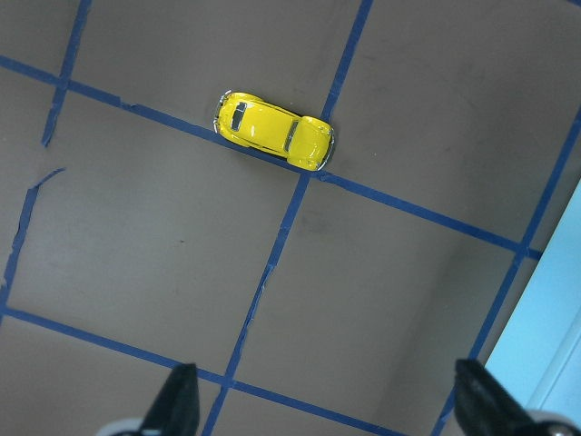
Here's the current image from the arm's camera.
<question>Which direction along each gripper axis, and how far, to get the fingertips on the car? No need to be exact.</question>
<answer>Left by 2 inches / up by 5 inches / forward by 9 inches</answer>
